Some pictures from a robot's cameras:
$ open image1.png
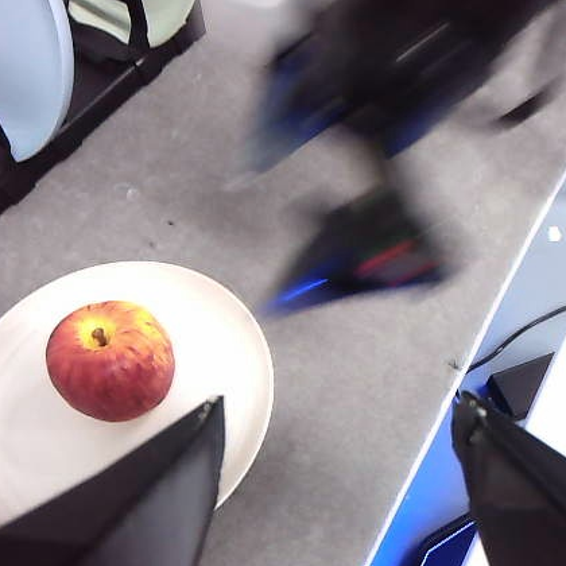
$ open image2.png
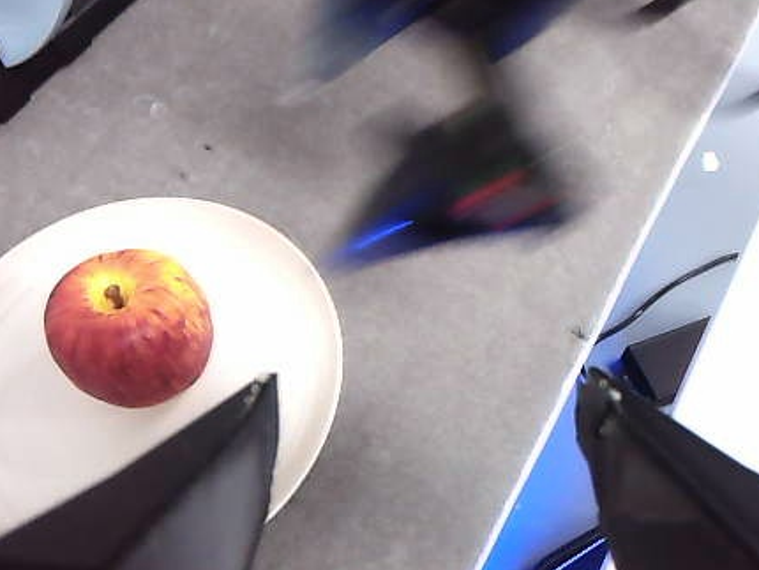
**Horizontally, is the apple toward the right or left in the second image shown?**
left

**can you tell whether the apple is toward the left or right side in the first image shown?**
left

